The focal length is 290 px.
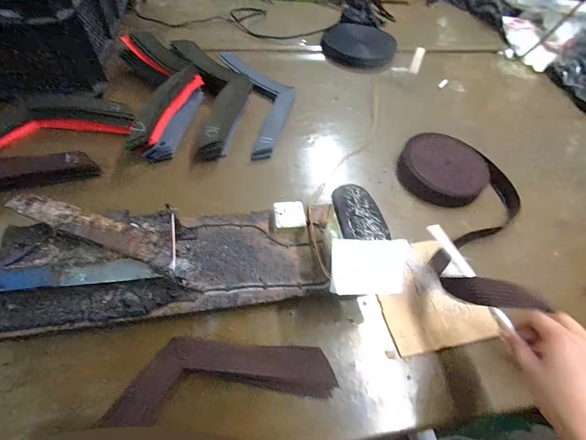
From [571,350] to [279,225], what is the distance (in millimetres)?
329

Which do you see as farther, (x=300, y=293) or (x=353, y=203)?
(x=300, y=293)

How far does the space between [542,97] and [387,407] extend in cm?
92.9

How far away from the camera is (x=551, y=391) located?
25.6cm

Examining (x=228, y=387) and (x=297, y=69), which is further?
(x=297, y=69)

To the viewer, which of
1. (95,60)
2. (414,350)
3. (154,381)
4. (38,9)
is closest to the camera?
(154,381)

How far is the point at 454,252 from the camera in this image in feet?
1.204

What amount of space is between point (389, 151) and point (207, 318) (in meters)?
0.454

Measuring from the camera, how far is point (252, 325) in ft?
1.312

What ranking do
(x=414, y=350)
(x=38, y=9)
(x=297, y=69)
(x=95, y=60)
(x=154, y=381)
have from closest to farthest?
1. (x=154, y=381)
2. (x=414, y=350)
3. (x=38, y=9)
4. (x=95, y=60)
5. (x=297, y=69)

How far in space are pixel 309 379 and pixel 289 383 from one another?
27mm

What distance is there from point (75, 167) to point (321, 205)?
1.406 feet

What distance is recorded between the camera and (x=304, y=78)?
725mm

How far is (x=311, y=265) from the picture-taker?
1.394 ft

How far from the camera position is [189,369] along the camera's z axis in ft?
1.186

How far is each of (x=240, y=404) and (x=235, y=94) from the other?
0.535m

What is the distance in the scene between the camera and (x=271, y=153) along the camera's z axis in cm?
56.3

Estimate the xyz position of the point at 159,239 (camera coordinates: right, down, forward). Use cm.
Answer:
(-17.2, 2.5, 36.9)

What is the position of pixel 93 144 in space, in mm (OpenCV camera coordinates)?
(-389, -147, 555)

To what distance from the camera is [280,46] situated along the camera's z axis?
76.1cm

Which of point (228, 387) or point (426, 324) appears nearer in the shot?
point (228, 387)

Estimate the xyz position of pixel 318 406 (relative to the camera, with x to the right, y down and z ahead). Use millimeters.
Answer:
(31, 228, 358)

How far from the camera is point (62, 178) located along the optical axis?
1.596 ft
